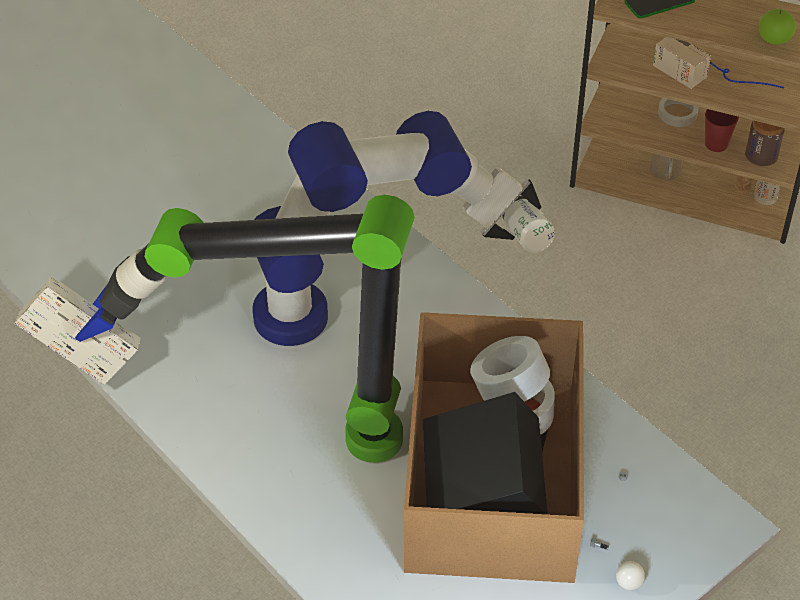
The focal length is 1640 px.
From the lens, the surface at (515,429) is about 2.43 m away.
Along the camera's viewing axis, the ball at (630,575) is 2.45 m out.
In camera coordinates, the box at (485,458) has a depth of 2.43 m.
